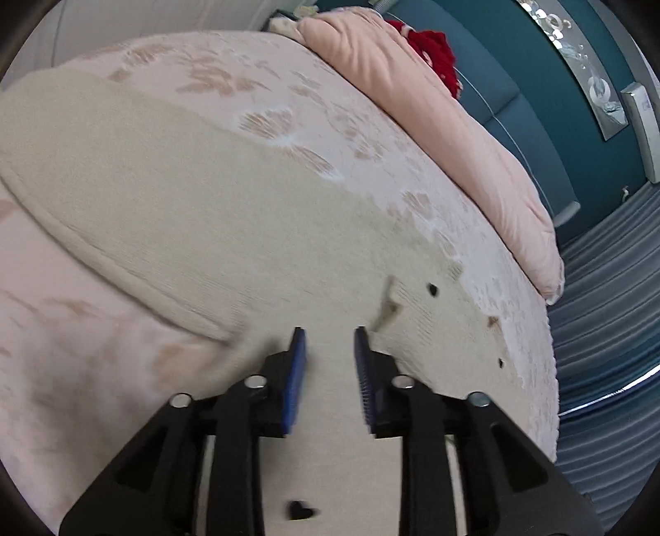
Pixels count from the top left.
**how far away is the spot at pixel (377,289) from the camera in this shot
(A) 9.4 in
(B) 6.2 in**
(A) 9.4 in

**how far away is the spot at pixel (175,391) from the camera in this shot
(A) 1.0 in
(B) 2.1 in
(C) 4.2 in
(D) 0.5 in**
(C) 4.2 in

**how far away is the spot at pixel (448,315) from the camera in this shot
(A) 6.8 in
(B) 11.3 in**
(B) 11.3 in

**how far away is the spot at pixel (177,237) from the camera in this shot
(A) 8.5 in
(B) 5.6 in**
(B) 5.6 in

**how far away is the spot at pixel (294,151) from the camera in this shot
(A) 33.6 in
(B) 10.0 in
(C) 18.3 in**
(B) 10.0 in

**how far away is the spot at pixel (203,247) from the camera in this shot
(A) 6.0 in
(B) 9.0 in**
(A) 6.0 in

